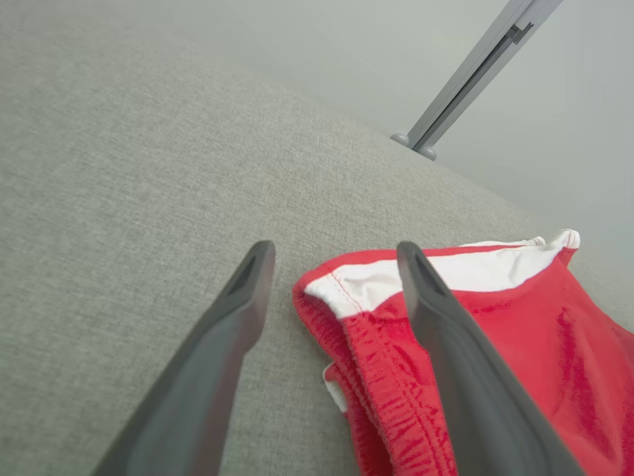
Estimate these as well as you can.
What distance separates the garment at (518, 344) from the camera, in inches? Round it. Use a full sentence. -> The garment at (518, 344) appears at a camera distance of 8 inches.
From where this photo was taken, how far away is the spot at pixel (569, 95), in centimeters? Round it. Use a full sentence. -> Along the camera's viewing axis, the spot at pixel (569, 95) is 52 centimeters out.
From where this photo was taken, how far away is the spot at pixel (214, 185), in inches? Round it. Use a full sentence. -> The depth of the spot at pixel (214, 185) is 8 inches.
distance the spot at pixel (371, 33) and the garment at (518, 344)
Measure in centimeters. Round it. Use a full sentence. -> distance from the spot at pixel (371, 33) to the garment at (518, 344) is roughly 51 centimeters
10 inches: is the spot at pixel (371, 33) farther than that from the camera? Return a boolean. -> True
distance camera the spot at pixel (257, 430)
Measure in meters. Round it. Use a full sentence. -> The distance between the lens and the spot at pixel (257, 430) is 0.14 meters.
